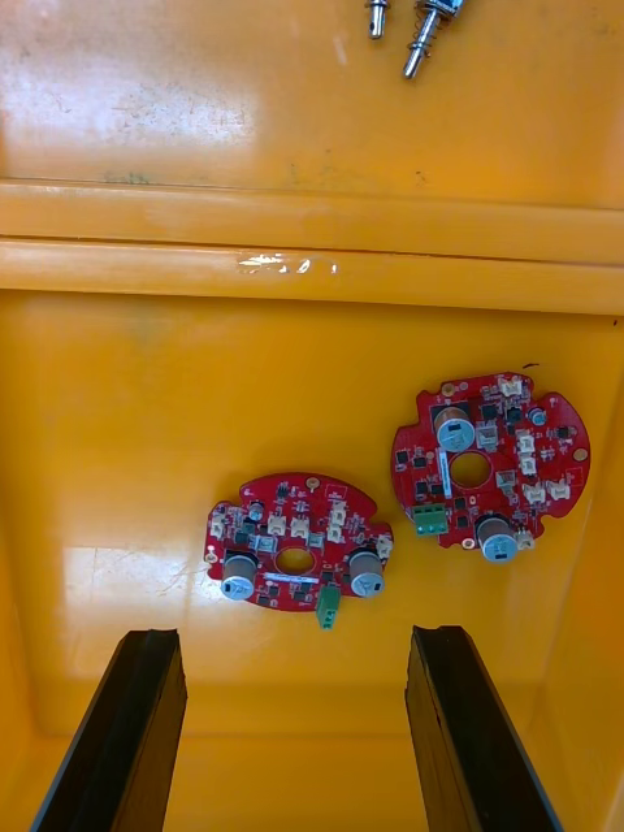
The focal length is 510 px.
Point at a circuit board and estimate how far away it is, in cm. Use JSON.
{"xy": [532, 460], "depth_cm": 23.1}
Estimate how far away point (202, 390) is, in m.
0.236
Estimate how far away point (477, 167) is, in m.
0.208
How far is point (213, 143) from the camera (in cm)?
20.3
